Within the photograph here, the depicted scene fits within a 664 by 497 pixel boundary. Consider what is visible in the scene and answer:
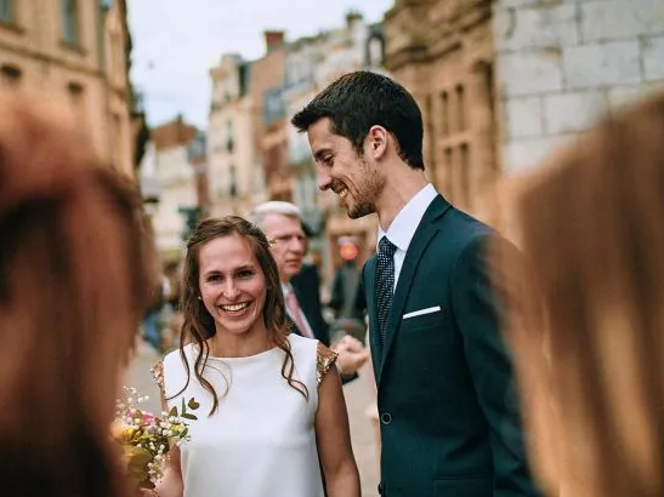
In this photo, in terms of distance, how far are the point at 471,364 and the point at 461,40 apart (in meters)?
8.86

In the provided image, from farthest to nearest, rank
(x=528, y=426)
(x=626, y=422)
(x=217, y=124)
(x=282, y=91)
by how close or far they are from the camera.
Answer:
(x=217, y=124) > (x=282, y=91) > (x=528, y=426) > (x=626, y=422)

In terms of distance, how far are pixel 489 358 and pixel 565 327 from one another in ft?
3.34

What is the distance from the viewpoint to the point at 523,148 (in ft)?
21.2

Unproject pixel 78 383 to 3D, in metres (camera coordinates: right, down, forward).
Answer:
(-0.25, 0.13, 0.84)

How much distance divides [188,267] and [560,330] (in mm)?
2026

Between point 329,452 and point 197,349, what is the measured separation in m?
0.57

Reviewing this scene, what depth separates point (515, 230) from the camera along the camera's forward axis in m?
1.24

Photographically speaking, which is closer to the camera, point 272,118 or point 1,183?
point 1,183

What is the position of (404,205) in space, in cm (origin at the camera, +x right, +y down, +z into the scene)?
(21, -13, 256)

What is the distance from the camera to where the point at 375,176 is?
2594 millimetres

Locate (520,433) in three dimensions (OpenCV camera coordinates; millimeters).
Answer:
(444, 438, 2093)

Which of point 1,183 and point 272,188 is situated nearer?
point 1,183

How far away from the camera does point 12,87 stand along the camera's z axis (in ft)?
3.06

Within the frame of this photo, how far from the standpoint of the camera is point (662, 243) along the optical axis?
109cm

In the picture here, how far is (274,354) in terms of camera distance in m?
2.80

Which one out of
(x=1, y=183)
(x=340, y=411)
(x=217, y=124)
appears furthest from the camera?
(x=217, y=124)

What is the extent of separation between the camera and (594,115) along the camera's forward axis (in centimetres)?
130

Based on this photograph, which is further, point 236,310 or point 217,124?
point 217,124

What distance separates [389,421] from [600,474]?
52.1 inches

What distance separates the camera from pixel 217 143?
66.4 meters

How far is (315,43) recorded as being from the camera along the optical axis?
4881cm

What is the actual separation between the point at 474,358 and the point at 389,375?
0.30 meters
